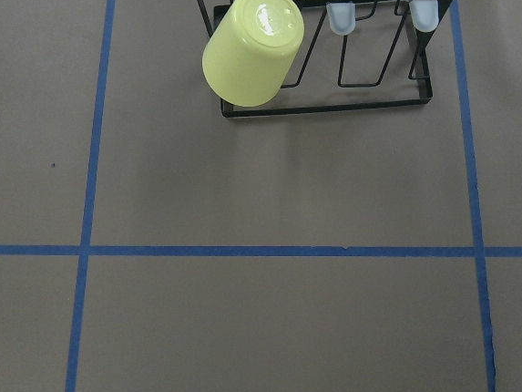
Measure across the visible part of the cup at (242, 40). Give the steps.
Real size ≈ 6.4 cm
Endpoints: (217, 28), (291, 65)
Size in the image = √((291 - 217)² + (65 - 28)²) = 83 px
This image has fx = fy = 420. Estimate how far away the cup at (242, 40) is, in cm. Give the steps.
Depth = focal length × real size / size in the image = 420 × 6.4 / 83 = 32.4 cm
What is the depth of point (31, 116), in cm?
47.6
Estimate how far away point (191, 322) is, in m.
0.423
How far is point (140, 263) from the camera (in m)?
0.437
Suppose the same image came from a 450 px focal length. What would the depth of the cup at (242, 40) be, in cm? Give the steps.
Depth = focal length × real size / size in the image = 450 × 6.4 / 83 = 34.7 cm
